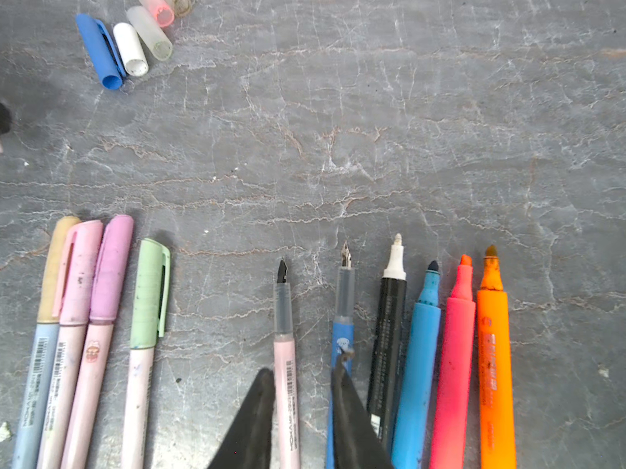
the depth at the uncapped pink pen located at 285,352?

~15.8 centimetres

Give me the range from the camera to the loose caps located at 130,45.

~18.8 centimetres

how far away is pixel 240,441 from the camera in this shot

~6.9 centimetres

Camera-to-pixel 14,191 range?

~17.9 centimetres

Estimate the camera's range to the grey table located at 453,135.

~20.6 centimetres

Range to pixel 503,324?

~16.5 centimetres

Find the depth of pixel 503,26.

~22.9 centimetres

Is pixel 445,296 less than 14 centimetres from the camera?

No

